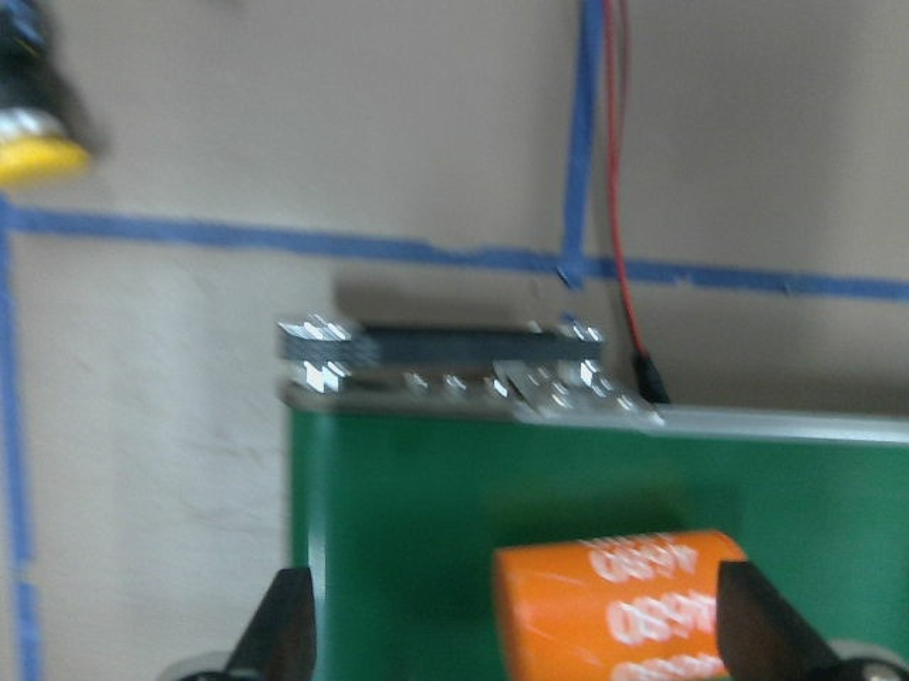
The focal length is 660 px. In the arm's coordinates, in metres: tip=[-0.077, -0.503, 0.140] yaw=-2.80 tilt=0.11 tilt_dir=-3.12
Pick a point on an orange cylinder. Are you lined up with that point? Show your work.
Orange cylinder: at (619, 609)
Where the gripper would land: (473, 475)
Gap right in the picture ≈ 0.043 m
Gap up in the picture ≈ -0.037 m
Picture right, in the arm's axes = (cos(yaw), sin(yaw)) = (cos(-2.80), sin(-2.80)) = (-0.942, -0.335)
Picture up, in the arm's axes = (-sin(yaw), cos(yaw)) = (0.335, -0.942)
Move = gap right × picture right + gap up × picture up = 0.043 × (-0.942, -0.335) + (-0.037) × (0.335, -0.942) = (-0.053, 0.020) m
Goal = tip + move = (-0.077, -0.503) + (-0.053, 0.020) = (-0.130, -0.483) m
Distance to move = √((-0.053)² + 0.020²) = 0.057 m
Lined up (within 0.02 m)? 0.057 ≥ 0.02, so no
